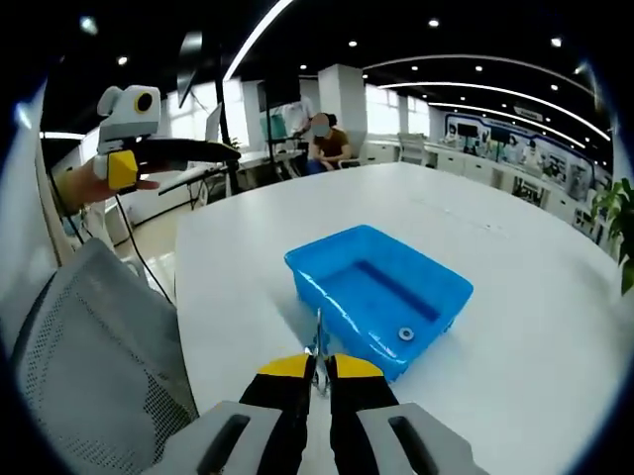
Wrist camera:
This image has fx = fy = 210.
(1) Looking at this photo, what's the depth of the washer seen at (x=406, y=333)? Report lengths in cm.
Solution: 18.3 cm
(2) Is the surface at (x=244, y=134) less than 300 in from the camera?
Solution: yes
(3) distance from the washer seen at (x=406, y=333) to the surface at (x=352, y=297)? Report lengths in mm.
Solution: 77 mm
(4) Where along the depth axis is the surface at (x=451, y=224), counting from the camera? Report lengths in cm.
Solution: 38.2 cm
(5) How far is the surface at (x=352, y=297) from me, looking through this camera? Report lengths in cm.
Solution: 23.6 cm
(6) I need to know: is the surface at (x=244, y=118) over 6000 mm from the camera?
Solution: no
